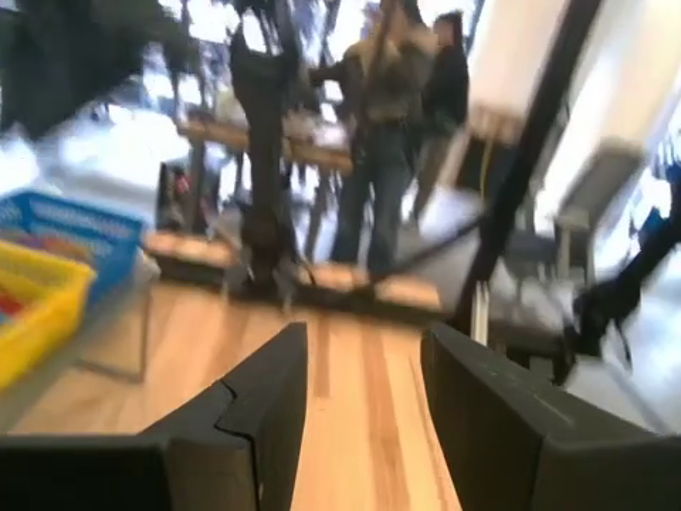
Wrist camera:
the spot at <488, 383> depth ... 7cm.
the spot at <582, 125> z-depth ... 452cm.
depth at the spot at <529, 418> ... 6cm.
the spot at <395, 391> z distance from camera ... 66cm.
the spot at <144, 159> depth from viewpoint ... 386cm.
